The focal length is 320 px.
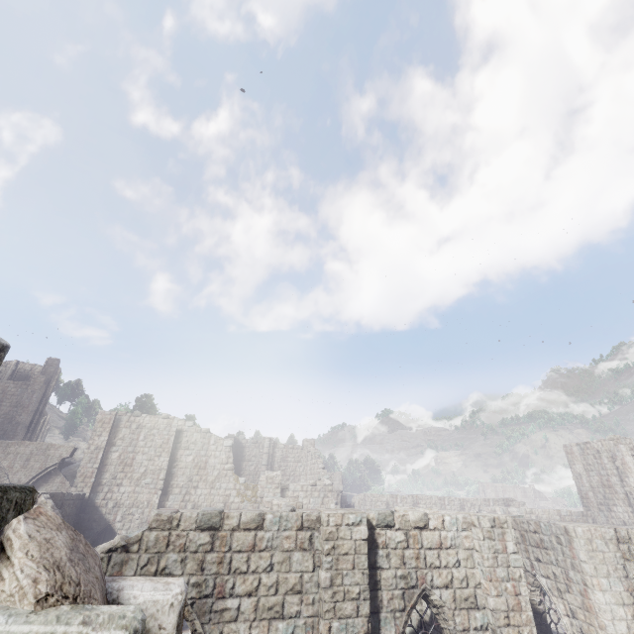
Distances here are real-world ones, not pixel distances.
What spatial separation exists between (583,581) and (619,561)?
52.5 inches

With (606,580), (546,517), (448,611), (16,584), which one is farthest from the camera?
(546,517)

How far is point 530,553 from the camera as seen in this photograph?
12828mm

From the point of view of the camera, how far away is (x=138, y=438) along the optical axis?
26469 millimetres

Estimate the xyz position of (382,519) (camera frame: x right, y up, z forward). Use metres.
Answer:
(2.02, -6.23, 9.74)

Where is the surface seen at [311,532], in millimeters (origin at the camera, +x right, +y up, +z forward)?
(-158, -6250, 9195)

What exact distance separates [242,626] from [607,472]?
118 feet

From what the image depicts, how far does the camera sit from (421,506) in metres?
31.3

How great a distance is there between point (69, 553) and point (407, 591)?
1084 cm

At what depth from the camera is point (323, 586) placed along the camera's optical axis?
27.4ft

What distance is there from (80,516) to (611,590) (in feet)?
99.1

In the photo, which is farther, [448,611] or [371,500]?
[371,500]

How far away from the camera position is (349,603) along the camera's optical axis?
8344 mm

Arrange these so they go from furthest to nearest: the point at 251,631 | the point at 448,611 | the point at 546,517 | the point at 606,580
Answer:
the point at 546,517
the point at 606,580
the point at 448,611
the point at 251,631

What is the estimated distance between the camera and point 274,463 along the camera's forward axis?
36531 mm

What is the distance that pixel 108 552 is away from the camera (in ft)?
26.2

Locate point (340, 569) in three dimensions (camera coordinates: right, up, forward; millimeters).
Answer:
(635, -6878, 8648)

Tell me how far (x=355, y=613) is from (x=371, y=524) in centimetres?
209

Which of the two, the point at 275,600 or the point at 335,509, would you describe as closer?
the point at 275,600

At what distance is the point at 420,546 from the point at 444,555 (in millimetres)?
794

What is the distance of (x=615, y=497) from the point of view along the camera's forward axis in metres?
28.2

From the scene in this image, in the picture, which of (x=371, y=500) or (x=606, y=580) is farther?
(x=371, y=500)

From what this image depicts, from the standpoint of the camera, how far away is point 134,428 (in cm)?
2672
